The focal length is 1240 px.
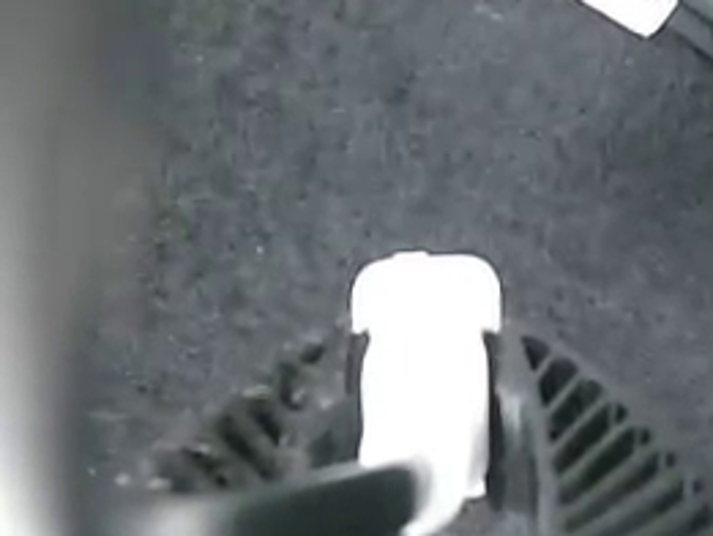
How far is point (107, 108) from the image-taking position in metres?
0.17

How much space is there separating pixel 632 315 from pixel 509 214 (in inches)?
0.90

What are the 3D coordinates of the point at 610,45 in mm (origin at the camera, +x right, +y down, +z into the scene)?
(33, -29, 159)

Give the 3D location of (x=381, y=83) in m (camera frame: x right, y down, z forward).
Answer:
(0.003, -0.025, 0.164)

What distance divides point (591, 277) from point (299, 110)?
0.05 m

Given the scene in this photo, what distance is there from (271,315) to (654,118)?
0.196 feet

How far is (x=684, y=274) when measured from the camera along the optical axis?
169mm

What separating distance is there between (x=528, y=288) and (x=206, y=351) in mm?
47

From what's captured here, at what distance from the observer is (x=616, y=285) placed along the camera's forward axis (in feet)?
0.56

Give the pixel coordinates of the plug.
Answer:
(424, 315)

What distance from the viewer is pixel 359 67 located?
16.4 cm

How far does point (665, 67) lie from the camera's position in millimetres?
159

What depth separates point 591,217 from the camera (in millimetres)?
167

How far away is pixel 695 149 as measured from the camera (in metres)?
0.16

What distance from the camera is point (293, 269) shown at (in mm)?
174
